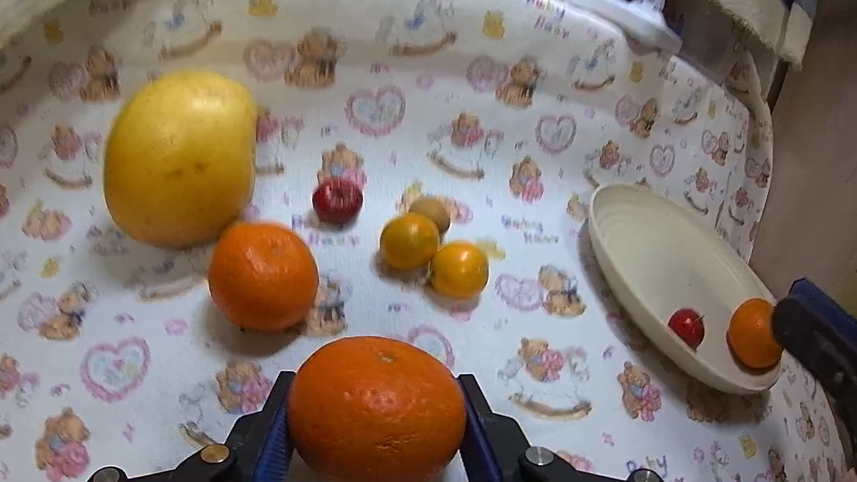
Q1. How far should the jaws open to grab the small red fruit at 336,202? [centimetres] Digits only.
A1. 2.7

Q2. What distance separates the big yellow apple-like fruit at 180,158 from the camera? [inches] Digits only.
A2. 5.3

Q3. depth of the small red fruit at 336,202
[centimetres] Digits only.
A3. 20.0

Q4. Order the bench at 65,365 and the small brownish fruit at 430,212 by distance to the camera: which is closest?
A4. bench

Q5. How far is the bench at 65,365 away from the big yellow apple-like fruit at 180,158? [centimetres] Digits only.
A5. 10.9

